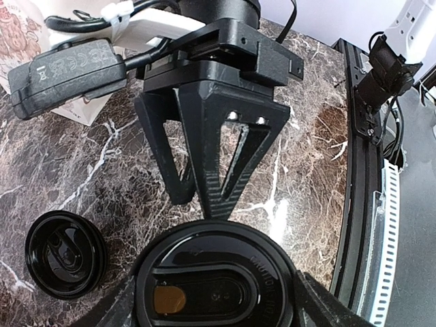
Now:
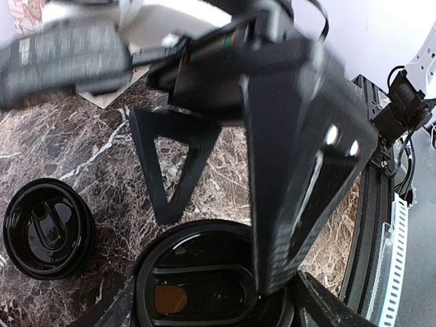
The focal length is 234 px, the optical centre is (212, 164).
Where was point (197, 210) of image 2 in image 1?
[192, 209]
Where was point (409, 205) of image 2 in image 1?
[399, 169]
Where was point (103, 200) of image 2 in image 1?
[107, 215]
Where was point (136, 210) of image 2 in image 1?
[138, 219]
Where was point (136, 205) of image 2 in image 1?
[137, 214]
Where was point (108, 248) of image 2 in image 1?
[120, 257]
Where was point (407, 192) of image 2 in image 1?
[397, 156]
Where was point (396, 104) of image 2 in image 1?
[377, 70]
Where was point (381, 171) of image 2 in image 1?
[368, 139]
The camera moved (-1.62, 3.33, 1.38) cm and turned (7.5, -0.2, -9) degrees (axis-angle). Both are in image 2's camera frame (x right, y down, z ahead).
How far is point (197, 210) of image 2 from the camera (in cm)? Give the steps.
In image 1: (192, 209)
Lens distortion: small
Without the rotation = (192, 209) rotated by (-7.5, 0.2, 9) degrees = (183, 238)
Parallax in y = 238 − 210 = 28 px
Pixels from centre = 238 − 164 = 74 px
Depth = (focal length × move down − pixels from centre × move ahead) ÷ parallax = (234 × 3.33 − 74 × 1.38) ÷ 28 = (779.22 − 102.12) ÷ 28 = 677.1 ÷ 28 = 24.2 cm
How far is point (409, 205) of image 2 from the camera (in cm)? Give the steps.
In image 1: (399, 169)
Lens distortion: too large to triangulate
Estimated depth ≈ 31.4 cm
